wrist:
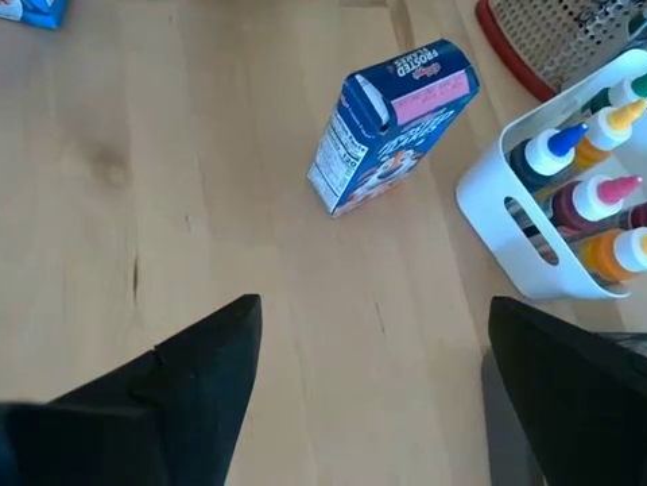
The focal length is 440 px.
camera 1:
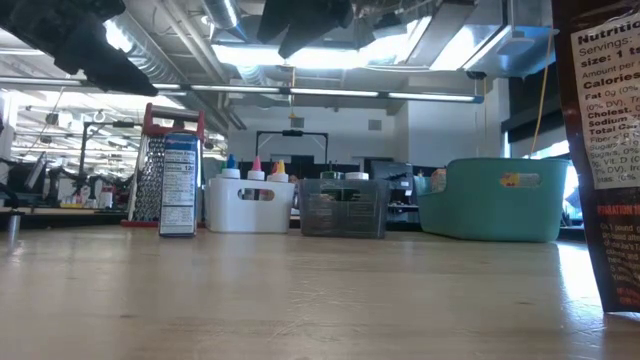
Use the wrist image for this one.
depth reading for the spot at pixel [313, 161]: 12.5 in
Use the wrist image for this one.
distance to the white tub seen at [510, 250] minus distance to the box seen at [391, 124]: 4.3 in
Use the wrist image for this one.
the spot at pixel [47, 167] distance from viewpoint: 12.1 in
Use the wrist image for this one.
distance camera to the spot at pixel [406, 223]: 13.9 in
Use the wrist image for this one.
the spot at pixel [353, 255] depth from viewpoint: 13.2 in
